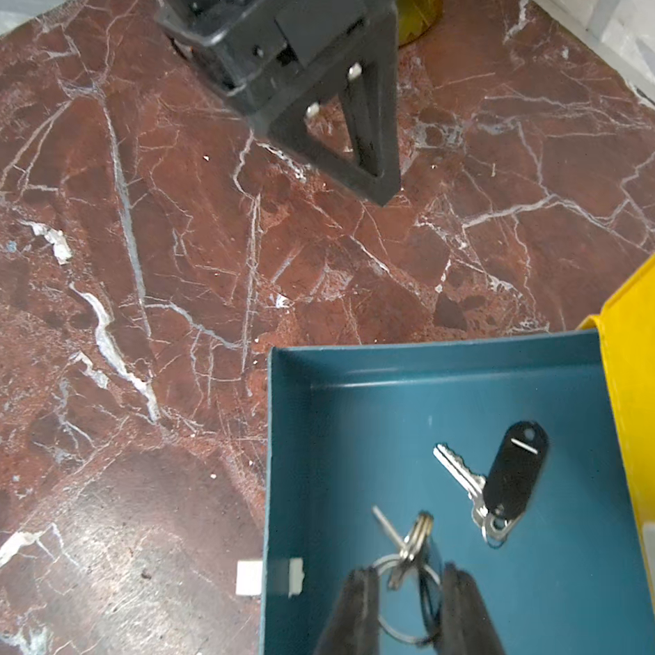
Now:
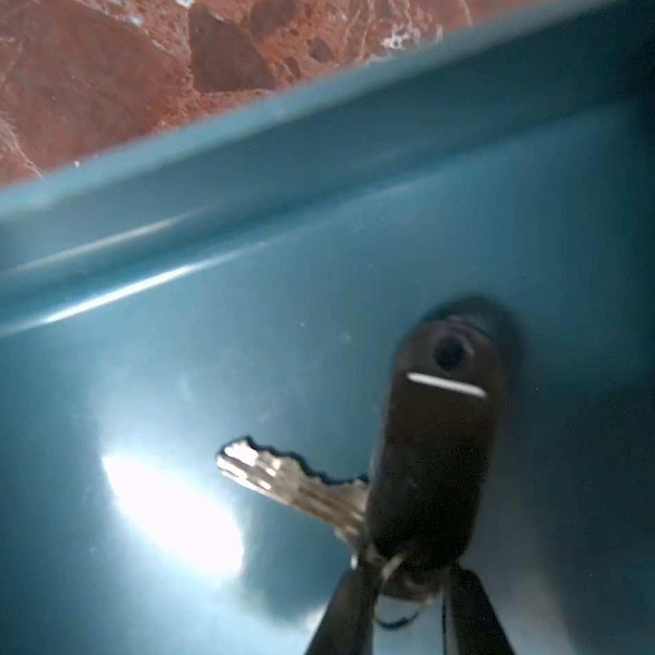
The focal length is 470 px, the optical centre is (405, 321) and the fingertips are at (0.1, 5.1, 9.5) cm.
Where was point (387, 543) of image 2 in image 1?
[491, 504]
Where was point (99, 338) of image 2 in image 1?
[400, 395]
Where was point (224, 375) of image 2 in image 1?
[441, 420]
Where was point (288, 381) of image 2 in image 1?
[462, 427]
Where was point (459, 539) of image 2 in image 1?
[520, 509]
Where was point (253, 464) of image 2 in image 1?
[445, 454]
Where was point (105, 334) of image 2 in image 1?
[401, 394]
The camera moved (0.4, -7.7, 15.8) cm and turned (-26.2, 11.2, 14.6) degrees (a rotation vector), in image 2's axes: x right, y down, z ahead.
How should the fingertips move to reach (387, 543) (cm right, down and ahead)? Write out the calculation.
Same point in image 1: (491, 504)
Lens distortion: small
Without the rotation = (491, 504) rotated by (26.2, -11.2, -14.6) degrees = (409, 267)
Shift in y = 267 - 543 = -276 px
Pixels from centre = 267 - 321 = -54 px
Depth = (focal length × move down - pixels from centre × move ahead) / shift = (470 × (-7.7) - (-54) × 15.8) / (-276) = (-3619 - (-853.2)) / (-276) = -2765.8 / (-276) = 10.0 cm
Right of the camera ≈ -0.4 cm
Down from the camera ≈ 4.4 cm
Offset = (right, down, depth) - fingertips = (-0.4, 4.4, 10.0) - (0.1, 5.1, 9.5) = (-0.5, -0.7, 0.5) cm
Is that point where the fingertips would close? maybe
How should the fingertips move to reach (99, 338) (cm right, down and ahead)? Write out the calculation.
Same point in image 1: (400, 395)
Lens distortion: small
Without the rotation = (400, 395) rotated by (26.2, -11.2, -14.6) degrees = (296, 187)
Shift in x = 296 - 99 = 197 px
Pixels from centre = 296 - 405 = -109 px
Depth = (focal length × move right - pixels from centre × move ahead) / shift = (470 × 0.4 - (-109) × 15.8) / 197 = (188 - (-1722.2)) / 197 = 1910.2 / 197 = 9.7 cm
Right of the camera = (x - centre x) × depth / focal length = (99 - 405) × 9.7 / 470 = -6.3 cm
Down from the camera = (y - centre y) × depth / focal length = (338 - 321) × 9.7 / 470 = 0.4 cm
Offset = (right, down, depth) - fingertips = (-6.3, 0.4, 9.7) - (0.1, 5.1, 9.5) = (-6.4, -4.7, 0.2) cm
Is that point where the fingertips would close? no
